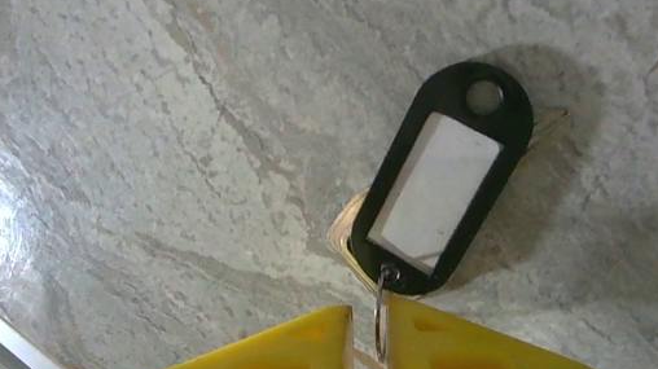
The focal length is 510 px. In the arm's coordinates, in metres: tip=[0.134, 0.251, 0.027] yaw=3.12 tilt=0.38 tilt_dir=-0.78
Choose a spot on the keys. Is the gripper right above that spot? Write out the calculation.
Keys: at (439, 185)
Going straight down, the gripper lands at: (384, 300)
Offset right in the picture ≈ 0.010 m
Offset up in the picture ≈ 0.024 m
Picture right, in the arm's axes = (cos(yaw), sin(yaw)) = (cos(3.12), sin(3.12)) = (-1.000, 0.022)
Picture up, in the arm's axes = (-sin(yaw), cos(yaw)) = (-0.022, -1.000)
Move = offset right × picture right + offset up × picture up = 0.010 × (-1.000, 0.022) + 0.024 × (-0.022, -1.000) = (-0.011, -0.024) m
Goal = tip + move = (0.134, 0.251) + (-0.011, -0.024) = (0.123, 0.227) m
Distance to move = √((-0.011)² + (-0.024)²) = 0.026 m
Lined up (within 0.02 m)? 0.026 ≥ 0.02, so no
